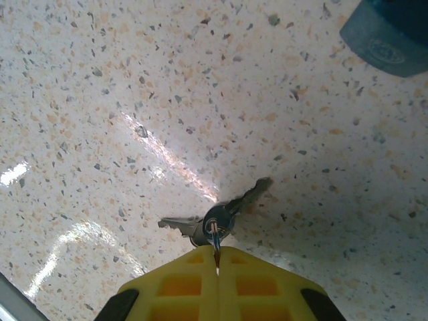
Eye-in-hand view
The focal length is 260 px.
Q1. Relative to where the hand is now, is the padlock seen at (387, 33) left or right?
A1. Right.

